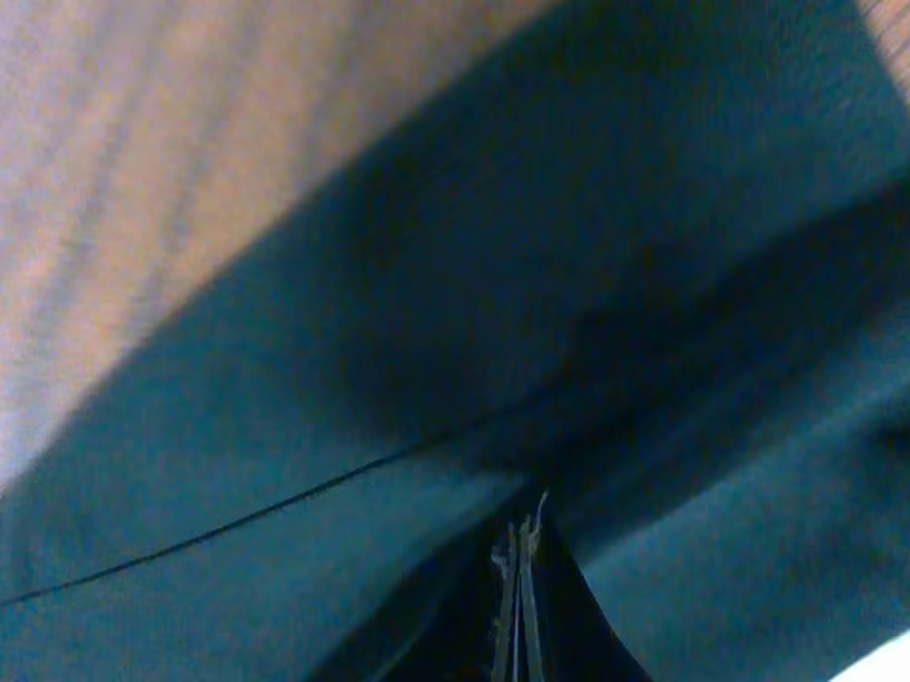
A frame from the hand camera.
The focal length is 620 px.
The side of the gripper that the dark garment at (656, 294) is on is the right.
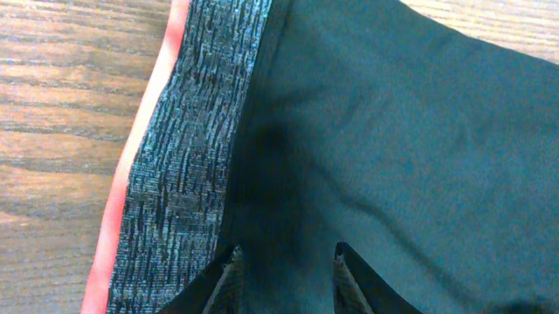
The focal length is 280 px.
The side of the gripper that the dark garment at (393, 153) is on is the right.
